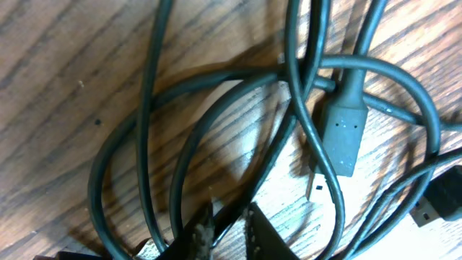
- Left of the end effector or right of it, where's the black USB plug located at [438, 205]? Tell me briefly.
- Going by the photo, right.
